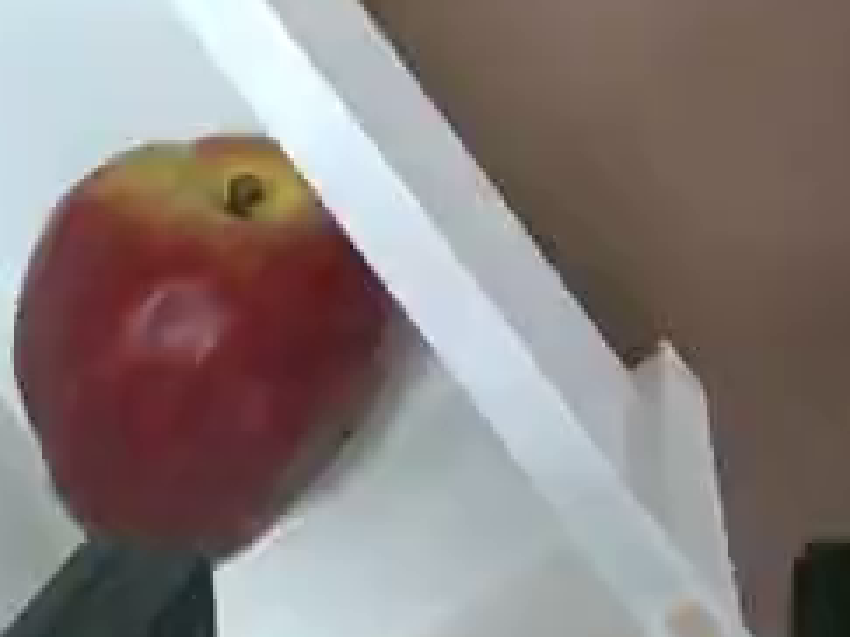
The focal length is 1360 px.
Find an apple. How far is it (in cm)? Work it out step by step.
Location: (197, 341)
Endpoints: (73, 188), (298, 496)
Size in pixels = sqrt((298 - 73)^2 + (496 - 188)^2) = 381 px
True size ≈ 7.5 cm
Depth = focal length * true size / size in pixels = 1360 * 7.5 / 381 = 26.8 cm
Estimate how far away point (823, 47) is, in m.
0.304
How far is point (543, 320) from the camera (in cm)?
26.8
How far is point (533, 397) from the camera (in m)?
0.206
